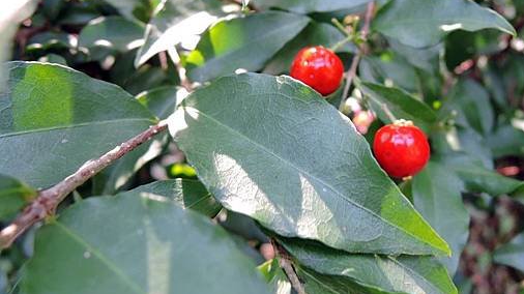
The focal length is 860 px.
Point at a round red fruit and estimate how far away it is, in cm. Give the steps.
Position in the image: (401, 149)
Opposite edges: (379, 129), (423, 167)
Span in the image = √((423 − 379)² + (167 − 129)²) = 58 px
Real span ≈ 1.1 cm
Depth = focal length × real span ÷ span in the image = 860 × 1.1 ÷ 58 = 16.3 cm
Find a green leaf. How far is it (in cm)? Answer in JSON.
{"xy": [148, 284], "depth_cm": 12.2}
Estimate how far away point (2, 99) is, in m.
0.15
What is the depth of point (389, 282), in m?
0.15
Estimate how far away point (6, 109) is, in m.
0.15
